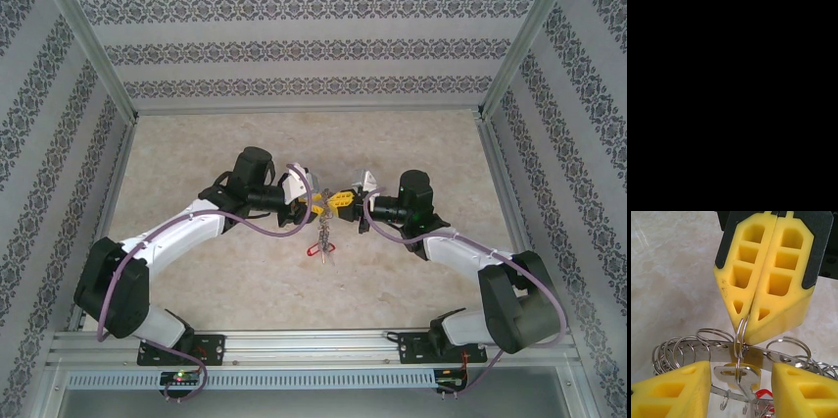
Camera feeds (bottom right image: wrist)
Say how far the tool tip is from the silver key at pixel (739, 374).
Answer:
Around 1.5cm
